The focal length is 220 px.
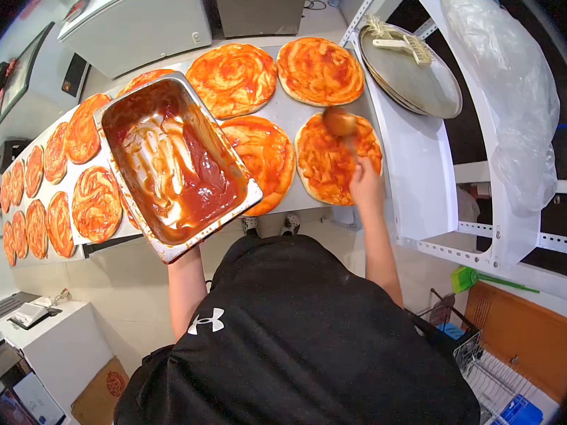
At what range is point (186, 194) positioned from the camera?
0.304m

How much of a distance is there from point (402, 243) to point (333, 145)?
12.31 inches

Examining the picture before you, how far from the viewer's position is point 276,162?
494mm

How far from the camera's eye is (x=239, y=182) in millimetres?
290

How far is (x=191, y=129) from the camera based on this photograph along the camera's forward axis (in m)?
0.309

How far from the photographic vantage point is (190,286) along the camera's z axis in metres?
0.310

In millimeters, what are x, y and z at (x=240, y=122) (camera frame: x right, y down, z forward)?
(-101, -214, 478)

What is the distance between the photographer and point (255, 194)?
0.927ft

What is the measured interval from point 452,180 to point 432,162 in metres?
0.108

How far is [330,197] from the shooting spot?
510mm

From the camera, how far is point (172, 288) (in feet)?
1.011

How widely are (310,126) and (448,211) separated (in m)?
0.487

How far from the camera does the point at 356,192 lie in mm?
386

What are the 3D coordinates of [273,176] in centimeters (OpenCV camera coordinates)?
(-2.4, -8.1, 49.3)

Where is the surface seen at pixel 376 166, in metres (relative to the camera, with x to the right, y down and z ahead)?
(0.238, -0.120, 0.518)
